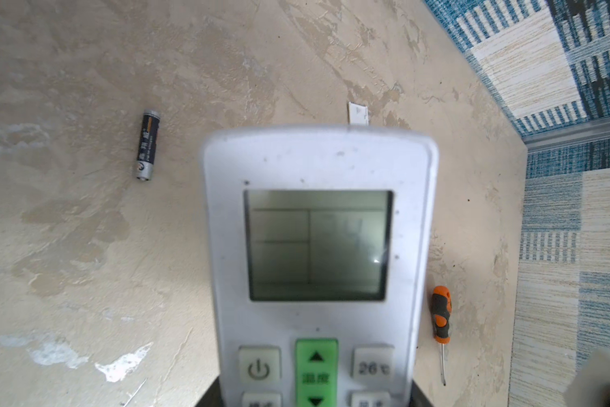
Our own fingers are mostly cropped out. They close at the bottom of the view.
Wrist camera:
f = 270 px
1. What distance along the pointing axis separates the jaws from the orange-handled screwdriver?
~24.5cm
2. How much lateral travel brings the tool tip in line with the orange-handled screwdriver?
18.5cm to the right
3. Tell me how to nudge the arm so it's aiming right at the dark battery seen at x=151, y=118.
10.3cm to the left, 7.1cm up
